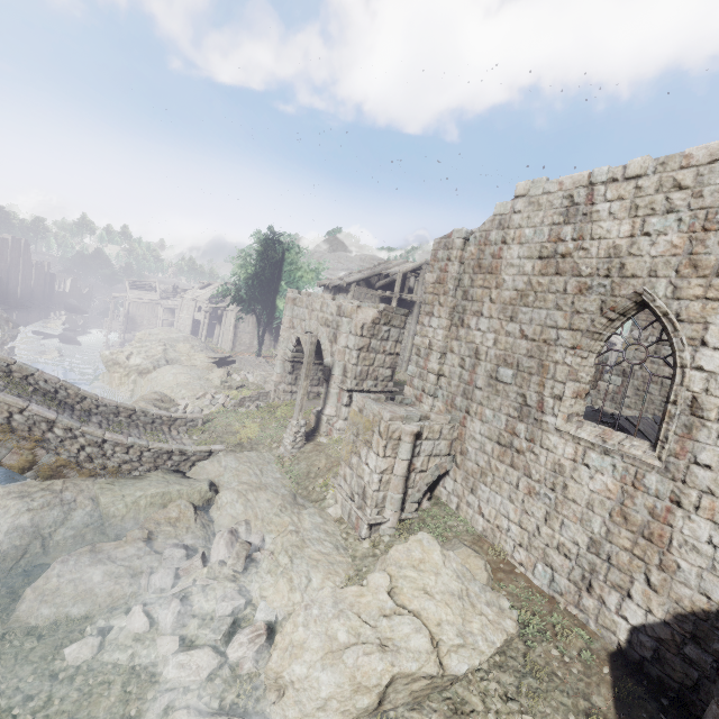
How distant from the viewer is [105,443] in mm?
11969

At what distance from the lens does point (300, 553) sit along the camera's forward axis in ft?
30.6

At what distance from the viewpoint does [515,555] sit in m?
8.98

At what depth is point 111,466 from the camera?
12180 mm

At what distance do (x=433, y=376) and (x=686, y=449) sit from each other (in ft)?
20.8

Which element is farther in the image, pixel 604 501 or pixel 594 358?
pixel 594 358

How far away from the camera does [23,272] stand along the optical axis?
73312 mm

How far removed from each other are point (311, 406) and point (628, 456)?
1341cm

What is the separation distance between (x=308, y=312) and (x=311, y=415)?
532 centimetres

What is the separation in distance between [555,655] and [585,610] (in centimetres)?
121

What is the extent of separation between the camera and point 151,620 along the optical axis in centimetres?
782

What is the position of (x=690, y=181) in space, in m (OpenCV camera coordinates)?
(6.27, -3.37, 6.81)

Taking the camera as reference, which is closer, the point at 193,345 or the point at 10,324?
the point at 193,345

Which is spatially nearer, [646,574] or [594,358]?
[646,574]

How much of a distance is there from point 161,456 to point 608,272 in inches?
580

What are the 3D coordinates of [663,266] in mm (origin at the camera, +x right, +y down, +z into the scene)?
(5954, -1816, 7043)

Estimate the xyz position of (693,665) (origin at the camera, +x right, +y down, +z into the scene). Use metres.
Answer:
(5.70, 5.22, 6.13)

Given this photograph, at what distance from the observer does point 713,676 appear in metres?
5.92

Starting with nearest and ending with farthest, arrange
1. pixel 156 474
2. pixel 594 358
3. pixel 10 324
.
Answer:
1. pixel 594 358
2. pixel 156 474
3. pixel 10 324

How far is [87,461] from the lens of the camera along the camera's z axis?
11.8 m

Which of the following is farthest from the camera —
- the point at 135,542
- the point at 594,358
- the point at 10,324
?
the point at 10,324

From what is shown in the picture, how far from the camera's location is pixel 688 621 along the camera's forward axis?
20.5ft

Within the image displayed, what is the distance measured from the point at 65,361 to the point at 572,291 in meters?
44.5
